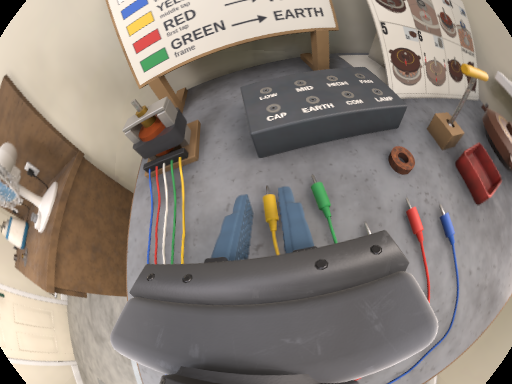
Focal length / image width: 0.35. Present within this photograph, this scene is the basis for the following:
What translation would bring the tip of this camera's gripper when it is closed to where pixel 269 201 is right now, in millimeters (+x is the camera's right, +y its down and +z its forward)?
(5, 2, 23)

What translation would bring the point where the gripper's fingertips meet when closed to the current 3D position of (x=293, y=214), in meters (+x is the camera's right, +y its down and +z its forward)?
(0.015, 0.006, -0.046)

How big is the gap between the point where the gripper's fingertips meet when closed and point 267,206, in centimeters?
2.3

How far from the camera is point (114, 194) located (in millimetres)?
596

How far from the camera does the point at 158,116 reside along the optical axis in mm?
189

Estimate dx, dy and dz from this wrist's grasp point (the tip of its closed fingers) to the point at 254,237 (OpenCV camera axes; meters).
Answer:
(-0.009, 0.038, 0.023)

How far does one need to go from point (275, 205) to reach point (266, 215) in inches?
0.54

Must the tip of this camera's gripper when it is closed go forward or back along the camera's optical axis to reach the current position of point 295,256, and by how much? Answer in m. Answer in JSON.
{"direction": "back", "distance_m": 0.091}

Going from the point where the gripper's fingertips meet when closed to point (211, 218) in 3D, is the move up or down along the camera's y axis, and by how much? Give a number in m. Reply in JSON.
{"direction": "down", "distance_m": 0.022}

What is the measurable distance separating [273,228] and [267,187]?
0.148 feet

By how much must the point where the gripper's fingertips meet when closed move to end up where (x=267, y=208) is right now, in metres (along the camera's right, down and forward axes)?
(0.003, 0.008, 0.021)

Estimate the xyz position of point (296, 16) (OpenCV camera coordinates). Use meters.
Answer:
(0.065, -0.283, 0.187)

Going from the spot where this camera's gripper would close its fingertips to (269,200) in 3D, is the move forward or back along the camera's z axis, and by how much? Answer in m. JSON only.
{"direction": "forward", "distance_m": 0.024}

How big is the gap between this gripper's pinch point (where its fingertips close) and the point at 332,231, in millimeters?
69

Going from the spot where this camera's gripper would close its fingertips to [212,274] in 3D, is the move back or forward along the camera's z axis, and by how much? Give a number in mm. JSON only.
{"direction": "back", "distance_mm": 90}

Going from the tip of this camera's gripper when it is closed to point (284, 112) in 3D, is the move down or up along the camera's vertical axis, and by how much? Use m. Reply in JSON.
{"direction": "up", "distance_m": 0.095}

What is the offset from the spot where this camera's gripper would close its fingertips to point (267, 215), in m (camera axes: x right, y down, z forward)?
(0.003, 0.015, 0.018)

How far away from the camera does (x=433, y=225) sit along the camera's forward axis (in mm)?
128

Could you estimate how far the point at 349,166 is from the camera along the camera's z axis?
18.6cm
